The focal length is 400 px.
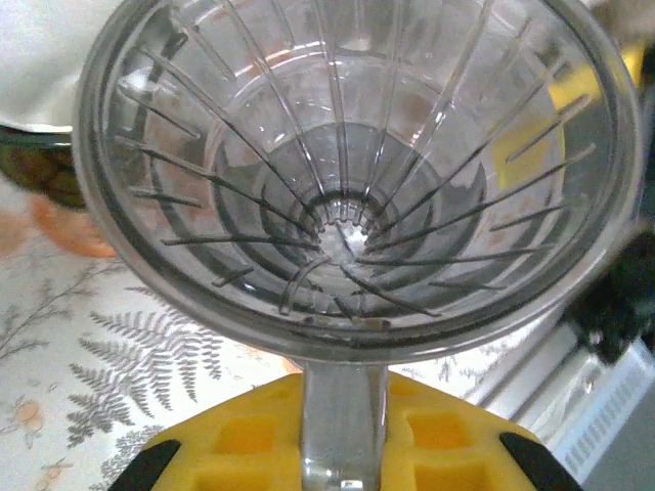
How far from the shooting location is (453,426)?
0.070 metres

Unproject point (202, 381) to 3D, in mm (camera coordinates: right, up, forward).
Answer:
(-98, -102, 301)

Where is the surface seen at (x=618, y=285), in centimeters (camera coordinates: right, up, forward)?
(31.7, -4.4, 43.5)

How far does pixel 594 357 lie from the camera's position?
0.418 m

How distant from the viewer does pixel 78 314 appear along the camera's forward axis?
291 millimetres

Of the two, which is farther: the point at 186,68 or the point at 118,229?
the point at 186,68

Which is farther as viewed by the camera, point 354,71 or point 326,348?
point 354,71

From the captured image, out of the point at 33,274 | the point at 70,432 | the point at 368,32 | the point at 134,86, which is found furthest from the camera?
the point at 33,274

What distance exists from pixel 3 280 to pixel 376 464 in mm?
328

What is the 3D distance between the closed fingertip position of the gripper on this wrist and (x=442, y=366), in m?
0.298

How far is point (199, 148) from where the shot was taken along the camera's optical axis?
4.55 inches

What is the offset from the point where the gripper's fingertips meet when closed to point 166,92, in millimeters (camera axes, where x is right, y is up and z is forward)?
(-45, 74, 9)

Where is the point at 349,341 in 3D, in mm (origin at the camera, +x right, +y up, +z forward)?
(3, -15, 61)

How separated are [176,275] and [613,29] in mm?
783

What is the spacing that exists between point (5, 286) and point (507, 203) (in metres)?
0.333

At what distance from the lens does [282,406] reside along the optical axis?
7.4 cm

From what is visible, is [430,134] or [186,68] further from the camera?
[430,134]

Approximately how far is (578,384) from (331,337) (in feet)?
1.451

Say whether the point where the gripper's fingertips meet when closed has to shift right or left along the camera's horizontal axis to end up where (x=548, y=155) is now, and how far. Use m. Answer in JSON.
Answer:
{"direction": "right", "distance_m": 0.054}

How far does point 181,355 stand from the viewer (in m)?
0.303

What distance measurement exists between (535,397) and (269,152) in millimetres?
371

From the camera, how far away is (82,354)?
0.283 meters

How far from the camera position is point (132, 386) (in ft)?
0.939

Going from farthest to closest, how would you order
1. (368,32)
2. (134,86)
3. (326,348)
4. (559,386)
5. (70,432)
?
(559,386)
(70,432)
(368,32)
(134,86)
(326,348)

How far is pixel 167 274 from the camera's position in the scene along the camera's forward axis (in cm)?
6.6

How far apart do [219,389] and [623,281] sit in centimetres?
43.2

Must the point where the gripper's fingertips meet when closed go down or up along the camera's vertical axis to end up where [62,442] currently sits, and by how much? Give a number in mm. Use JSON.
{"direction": "down", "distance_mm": 97}
